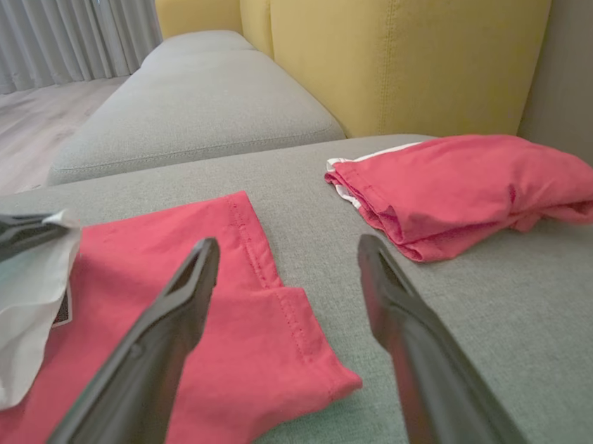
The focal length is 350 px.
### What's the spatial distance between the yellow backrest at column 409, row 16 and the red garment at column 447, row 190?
It comes to 37 cm.

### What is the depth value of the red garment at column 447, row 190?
It's roughly 27 cm from the lens.

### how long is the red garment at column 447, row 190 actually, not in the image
close to 18 cm

